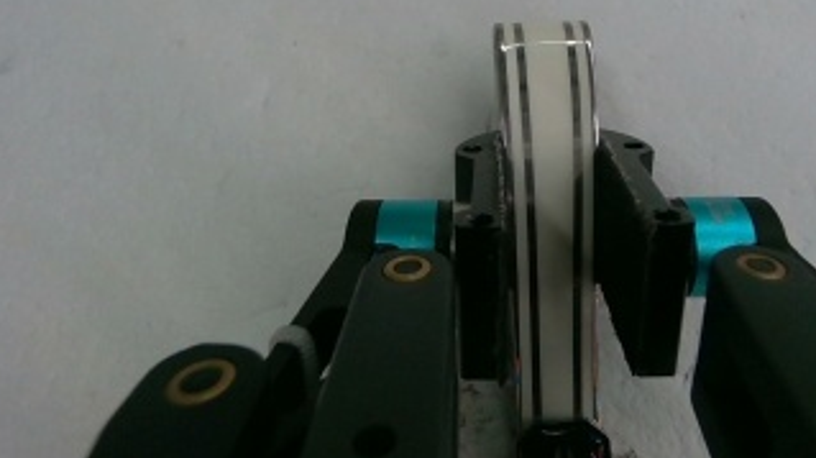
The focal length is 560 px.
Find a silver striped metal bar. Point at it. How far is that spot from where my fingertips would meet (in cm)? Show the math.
Where the fingertips would meet: pixel (534, 190), depth ≈ 11.2 cm
Silver striped metal bar: pixel (541, 52), depth ≈ 8.2 cm
Ahead = object depth - fingertip depth = 8.2 - 11.2 = -3.0 cm
Right of the fingertips ≈ -0.1 cm
Down from the fingertips ≈ -2.2 cm
Total distance = √(ahead² + right² + down²) = √((-3.0)² + (-0.1)² + (-2.2)²) = 3.7 cm
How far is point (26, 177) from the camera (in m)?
0.110
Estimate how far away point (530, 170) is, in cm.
8.2
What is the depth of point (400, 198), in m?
0.111
